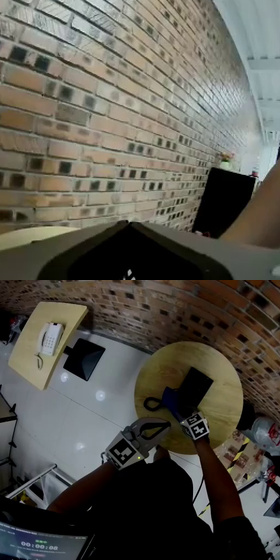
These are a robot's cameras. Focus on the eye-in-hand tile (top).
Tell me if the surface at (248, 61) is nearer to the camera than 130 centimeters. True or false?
False
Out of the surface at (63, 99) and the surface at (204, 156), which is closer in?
The surface at (63, 99)
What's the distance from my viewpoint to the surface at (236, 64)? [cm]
183 centimeters
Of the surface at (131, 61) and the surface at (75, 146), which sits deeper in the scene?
The surface at (131, 61)
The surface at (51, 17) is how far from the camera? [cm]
40 centimeters
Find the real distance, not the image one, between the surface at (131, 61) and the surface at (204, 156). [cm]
106 centimeters
